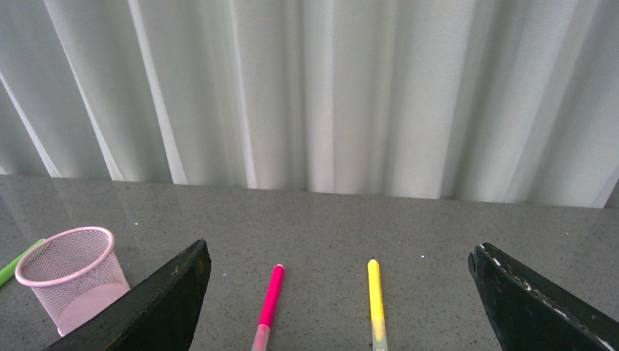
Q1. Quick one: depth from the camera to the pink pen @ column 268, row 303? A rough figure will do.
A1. 43 cm

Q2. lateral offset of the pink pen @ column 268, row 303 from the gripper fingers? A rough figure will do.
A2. left: 6 cm

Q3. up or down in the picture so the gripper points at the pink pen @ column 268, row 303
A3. down

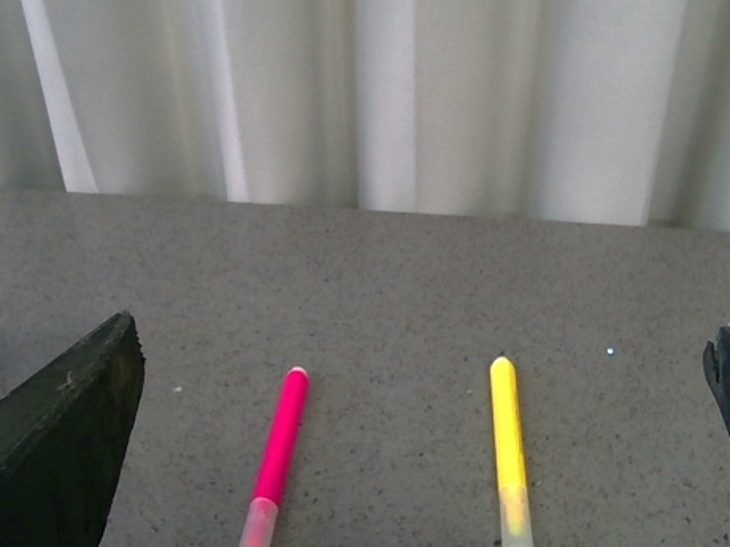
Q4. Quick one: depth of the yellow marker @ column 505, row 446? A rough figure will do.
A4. 43 cm

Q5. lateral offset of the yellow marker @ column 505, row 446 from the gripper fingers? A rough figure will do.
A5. right: 8 cm

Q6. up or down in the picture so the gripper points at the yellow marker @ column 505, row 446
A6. down

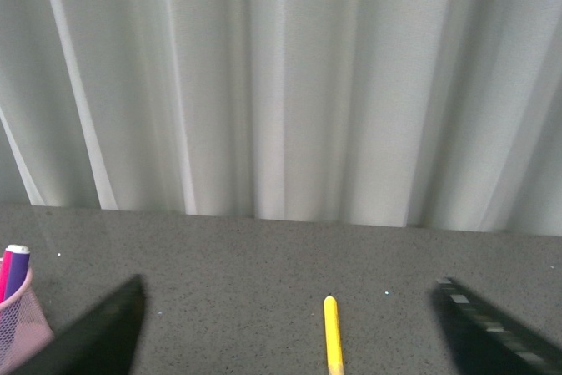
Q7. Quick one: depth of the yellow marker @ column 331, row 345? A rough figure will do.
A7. 43 cm

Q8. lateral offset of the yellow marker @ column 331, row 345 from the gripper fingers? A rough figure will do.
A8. right: 8 cm

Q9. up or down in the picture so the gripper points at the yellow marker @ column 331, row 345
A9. down

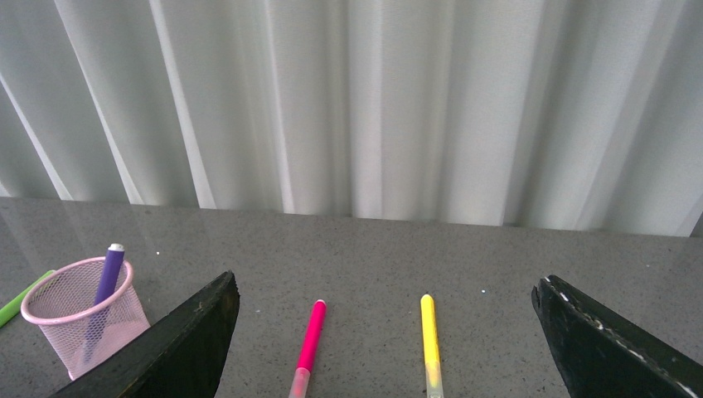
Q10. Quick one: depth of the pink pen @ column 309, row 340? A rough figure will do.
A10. 43 cm

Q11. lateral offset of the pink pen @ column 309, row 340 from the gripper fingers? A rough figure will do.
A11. left: 6 cm

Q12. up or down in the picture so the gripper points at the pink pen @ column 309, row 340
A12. down

